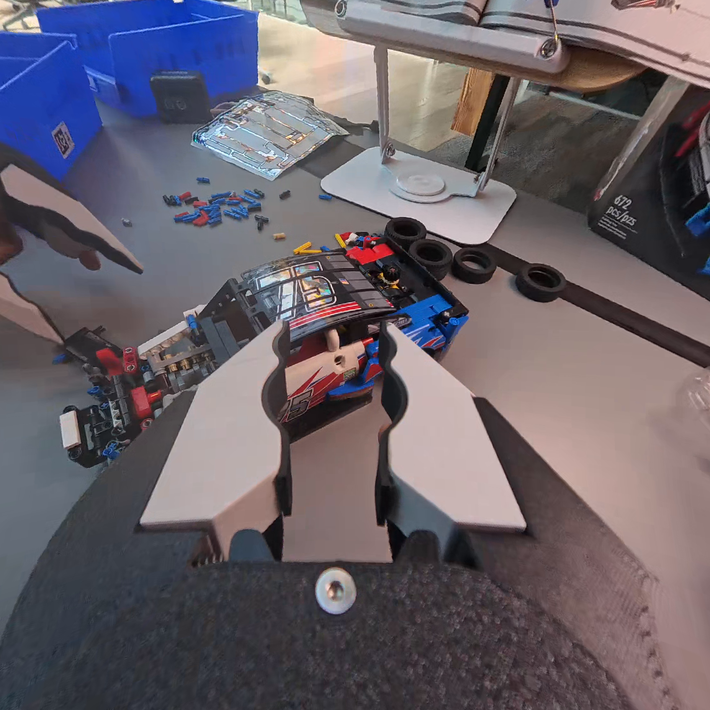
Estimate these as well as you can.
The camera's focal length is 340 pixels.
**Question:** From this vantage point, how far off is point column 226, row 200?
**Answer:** roughly 39.9 cm

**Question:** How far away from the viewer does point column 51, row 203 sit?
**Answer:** roughly 23.6 cm

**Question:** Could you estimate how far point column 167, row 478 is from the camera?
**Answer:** roughly 6.8 cm

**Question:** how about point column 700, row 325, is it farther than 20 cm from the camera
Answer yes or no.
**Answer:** yes

